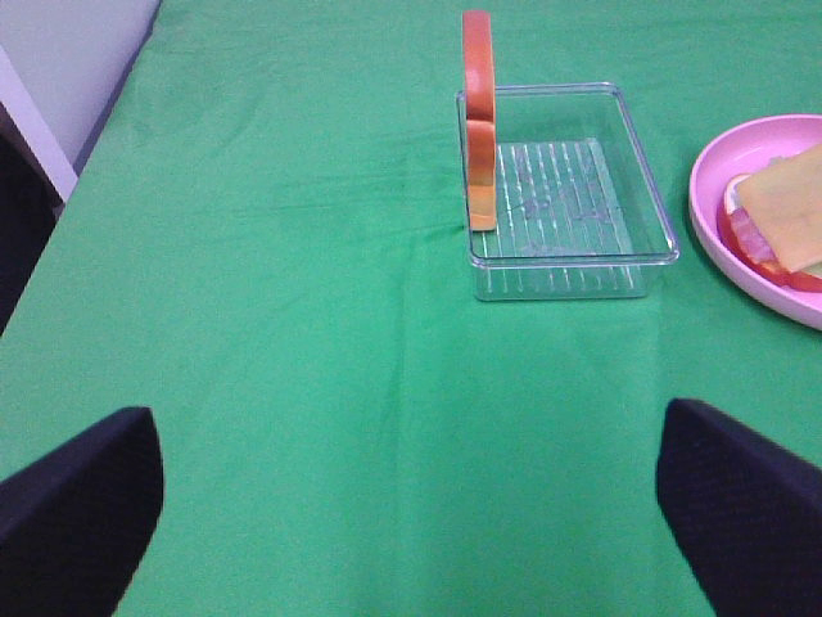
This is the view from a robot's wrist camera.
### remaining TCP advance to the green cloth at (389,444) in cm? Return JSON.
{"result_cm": 22.2}

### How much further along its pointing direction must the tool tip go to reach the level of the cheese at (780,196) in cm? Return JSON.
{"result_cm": 34.1}

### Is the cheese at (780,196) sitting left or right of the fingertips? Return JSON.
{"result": "right"}

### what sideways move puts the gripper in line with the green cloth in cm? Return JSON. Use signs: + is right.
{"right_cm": -0.8}

